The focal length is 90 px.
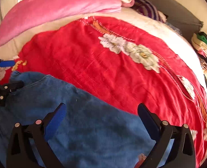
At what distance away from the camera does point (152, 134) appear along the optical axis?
0.068 m

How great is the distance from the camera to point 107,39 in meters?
0.257

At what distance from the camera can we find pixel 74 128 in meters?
0.119

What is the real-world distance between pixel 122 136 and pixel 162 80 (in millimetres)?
178

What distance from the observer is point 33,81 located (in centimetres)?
13.2

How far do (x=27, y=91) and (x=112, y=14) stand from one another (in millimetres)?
697

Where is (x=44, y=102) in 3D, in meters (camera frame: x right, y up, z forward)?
(-0.094, -0.031, 0.116)

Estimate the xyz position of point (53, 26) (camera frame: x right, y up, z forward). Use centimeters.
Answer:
(-25.2, 28.9, 31.7)

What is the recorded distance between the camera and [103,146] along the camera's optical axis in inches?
4.33

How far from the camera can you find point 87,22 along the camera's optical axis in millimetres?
313

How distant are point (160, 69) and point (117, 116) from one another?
19.9 centimetres

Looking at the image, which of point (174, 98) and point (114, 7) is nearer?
point (174, 98)

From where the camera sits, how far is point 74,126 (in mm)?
119

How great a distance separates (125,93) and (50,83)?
0.461ft

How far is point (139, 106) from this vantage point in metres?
0.104

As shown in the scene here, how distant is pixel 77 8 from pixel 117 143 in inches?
25.10

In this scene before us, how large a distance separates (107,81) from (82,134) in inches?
4.36

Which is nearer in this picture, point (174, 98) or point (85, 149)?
point (85, 149)

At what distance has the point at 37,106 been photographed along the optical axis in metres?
0.110

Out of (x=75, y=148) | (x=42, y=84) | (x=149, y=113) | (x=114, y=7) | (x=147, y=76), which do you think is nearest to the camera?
(x=149, y=113)

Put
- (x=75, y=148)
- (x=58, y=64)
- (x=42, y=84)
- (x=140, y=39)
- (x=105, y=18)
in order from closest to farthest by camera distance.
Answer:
1. (x=75, y=148)
2. (x=42, y=84)
3. (x=58, y=64)
4. (x=140, y=39)
5. (x=105, y=18)

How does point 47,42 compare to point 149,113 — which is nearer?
point 149,113

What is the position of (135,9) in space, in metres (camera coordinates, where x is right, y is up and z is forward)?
(0.463, 1.040, 0.845)
